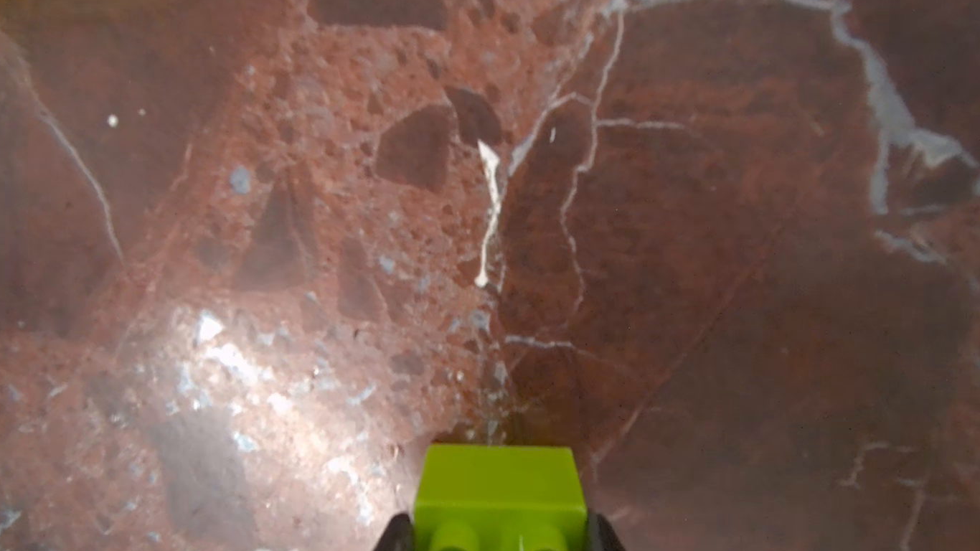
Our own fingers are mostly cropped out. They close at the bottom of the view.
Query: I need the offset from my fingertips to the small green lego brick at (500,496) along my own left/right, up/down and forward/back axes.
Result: 0.1 cm right; 1.3 cm up; 0.2 cm back.
